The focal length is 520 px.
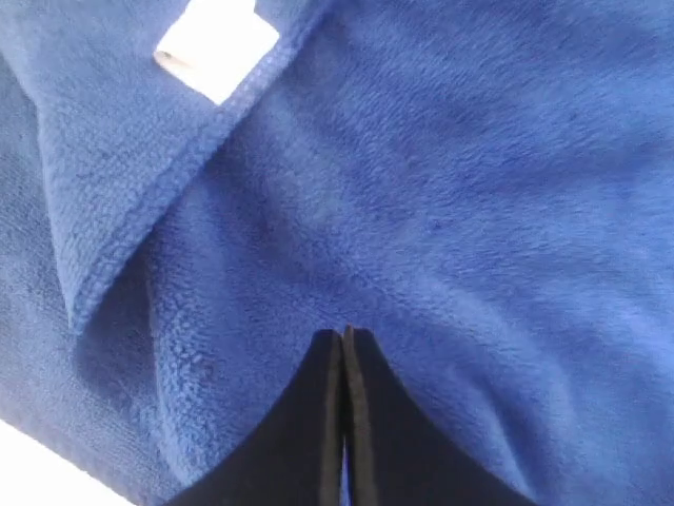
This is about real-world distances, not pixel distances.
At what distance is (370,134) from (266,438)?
87mm

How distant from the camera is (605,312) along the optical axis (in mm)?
147

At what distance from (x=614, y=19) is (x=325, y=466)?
141 mm

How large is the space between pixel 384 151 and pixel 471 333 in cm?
5.4

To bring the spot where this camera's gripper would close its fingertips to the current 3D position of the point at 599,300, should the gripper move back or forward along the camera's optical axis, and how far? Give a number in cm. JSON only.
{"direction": "forward", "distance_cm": 2.8}

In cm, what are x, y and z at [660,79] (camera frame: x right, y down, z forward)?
(9.2, -4.2, 14.8)

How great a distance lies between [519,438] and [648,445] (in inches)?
1.66

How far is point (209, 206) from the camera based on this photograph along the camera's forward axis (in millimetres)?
134

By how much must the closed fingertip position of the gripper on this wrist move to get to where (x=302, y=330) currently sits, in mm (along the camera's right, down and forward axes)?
(-10, -5, 17)

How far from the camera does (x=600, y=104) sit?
0.474 ft

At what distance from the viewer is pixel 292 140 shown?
138 mm

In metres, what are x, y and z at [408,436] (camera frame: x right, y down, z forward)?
(0.010, 0.030, 0.075)

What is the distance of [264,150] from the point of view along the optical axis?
137 mm

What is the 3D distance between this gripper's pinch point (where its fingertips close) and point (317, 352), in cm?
1.9

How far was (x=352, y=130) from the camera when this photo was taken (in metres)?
0.139

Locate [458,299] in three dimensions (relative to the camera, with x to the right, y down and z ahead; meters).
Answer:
(0.034, 0.019, 0.141)

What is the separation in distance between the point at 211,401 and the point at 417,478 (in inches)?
2.89

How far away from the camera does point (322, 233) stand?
0.137 meters

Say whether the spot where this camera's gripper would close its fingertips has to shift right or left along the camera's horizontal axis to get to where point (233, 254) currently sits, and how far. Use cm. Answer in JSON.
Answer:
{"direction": "left", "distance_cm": 2.8}

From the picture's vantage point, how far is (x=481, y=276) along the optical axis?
0.143m

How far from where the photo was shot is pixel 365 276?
138mm

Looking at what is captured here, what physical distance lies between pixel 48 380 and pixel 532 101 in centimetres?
14.8
